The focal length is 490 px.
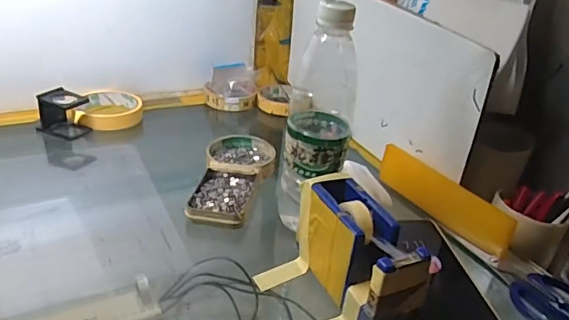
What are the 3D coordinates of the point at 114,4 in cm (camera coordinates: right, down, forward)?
(-24.2, -22.3, 73.7)

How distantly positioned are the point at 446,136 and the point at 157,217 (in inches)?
12.93

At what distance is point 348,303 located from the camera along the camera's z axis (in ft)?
1.281

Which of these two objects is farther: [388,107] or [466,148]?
[388,107]

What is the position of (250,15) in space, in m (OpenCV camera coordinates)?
(-0.054, -0.239, 0.821)

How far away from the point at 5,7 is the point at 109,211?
1.131ft

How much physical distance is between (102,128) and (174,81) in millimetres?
155

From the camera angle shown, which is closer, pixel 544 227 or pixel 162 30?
pixel 544 227

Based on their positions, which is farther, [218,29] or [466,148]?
[218,29]

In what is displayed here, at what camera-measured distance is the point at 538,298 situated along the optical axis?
43.2cm

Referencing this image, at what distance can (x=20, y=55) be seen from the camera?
694mm

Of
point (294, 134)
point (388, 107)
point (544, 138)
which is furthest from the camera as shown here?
point (388, 107)

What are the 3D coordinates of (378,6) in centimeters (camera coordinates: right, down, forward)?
(12.1, -19.5, 61.6)

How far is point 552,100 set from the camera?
55.0 cm

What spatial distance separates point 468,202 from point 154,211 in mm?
337

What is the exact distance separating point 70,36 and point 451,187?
55.9 centimetres

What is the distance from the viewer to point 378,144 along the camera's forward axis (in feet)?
2.172

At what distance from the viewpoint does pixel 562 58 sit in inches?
21.18

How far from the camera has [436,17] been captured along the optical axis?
63.1cm

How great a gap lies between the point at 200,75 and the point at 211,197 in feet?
1.087

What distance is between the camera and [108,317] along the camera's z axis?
15.39 inches

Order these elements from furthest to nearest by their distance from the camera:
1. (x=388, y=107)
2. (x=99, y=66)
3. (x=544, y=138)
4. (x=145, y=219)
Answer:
1. (x=99, y=66)
2. (x=388, y=107)
3. (x=544, y=138)
4. (x=145, y=219)

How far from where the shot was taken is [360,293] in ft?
1.252
